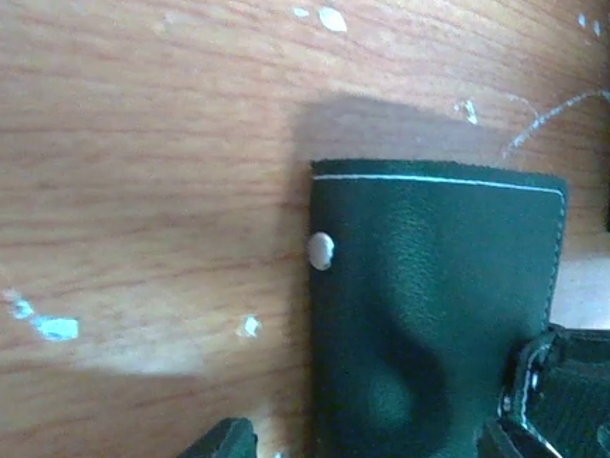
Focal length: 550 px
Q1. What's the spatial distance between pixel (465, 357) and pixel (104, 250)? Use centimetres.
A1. Approximately 6.3 cm.

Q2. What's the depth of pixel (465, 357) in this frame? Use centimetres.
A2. I'd estimate 9.7 cm.

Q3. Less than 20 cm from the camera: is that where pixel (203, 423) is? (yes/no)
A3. yes

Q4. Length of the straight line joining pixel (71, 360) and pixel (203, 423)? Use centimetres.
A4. Around 2.2 cm.

